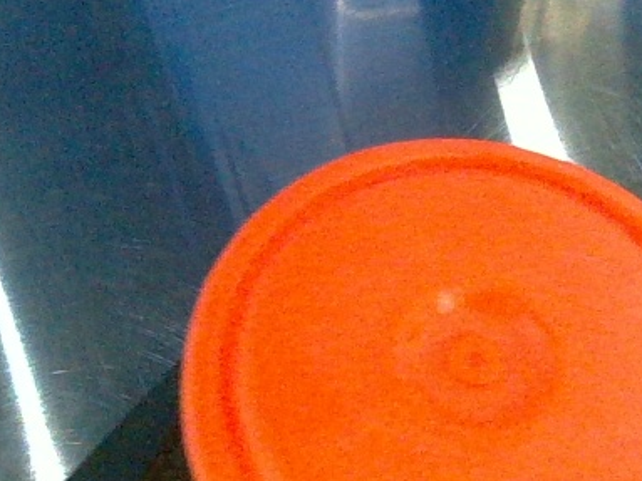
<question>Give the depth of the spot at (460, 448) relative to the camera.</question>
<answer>Roughly 6.2 centimetres.</answer>
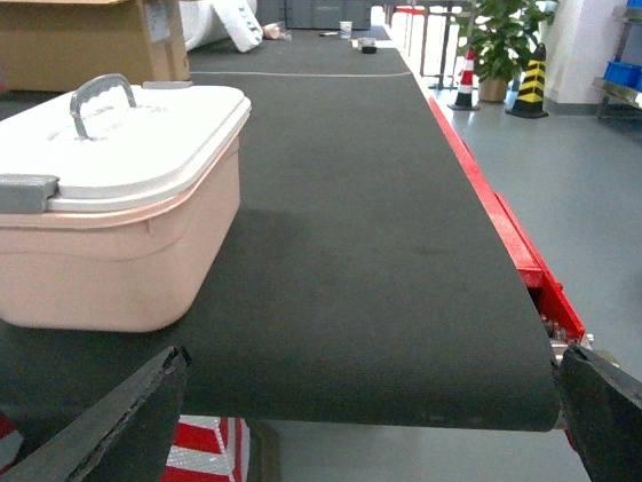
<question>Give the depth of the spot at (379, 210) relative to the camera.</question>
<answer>Roughly 67.2 centimetres.</answer>
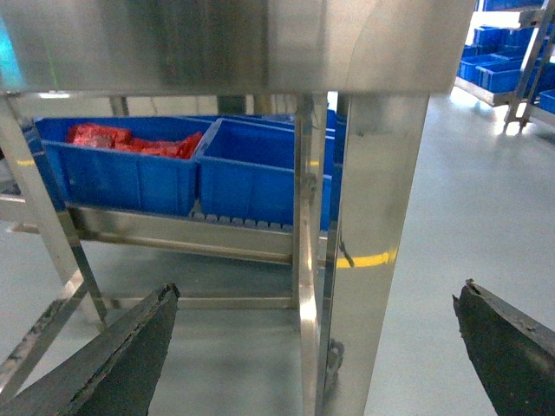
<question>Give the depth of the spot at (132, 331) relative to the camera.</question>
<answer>Roughly 8.0 centimetres.</answer>
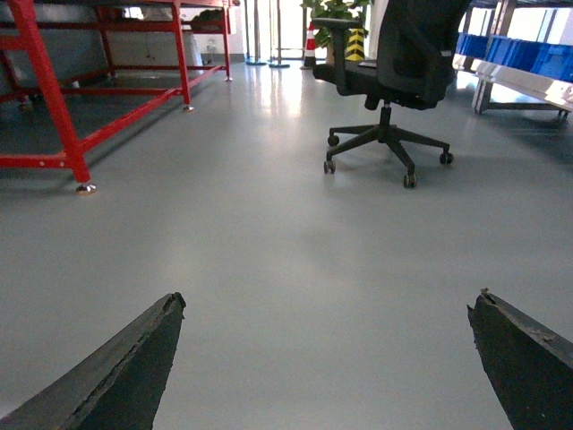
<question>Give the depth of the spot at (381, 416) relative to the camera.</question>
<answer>Roughly 67.5 centimetres.</answer>
